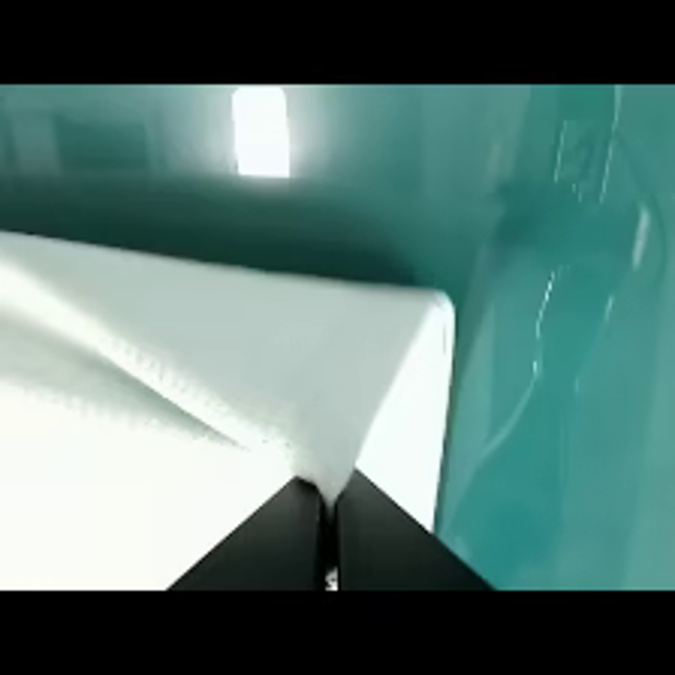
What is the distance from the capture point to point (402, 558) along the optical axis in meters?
0.115

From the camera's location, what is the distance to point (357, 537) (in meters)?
0.126

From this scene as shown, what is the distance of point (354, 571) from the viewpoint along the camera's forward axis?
115 millimetres
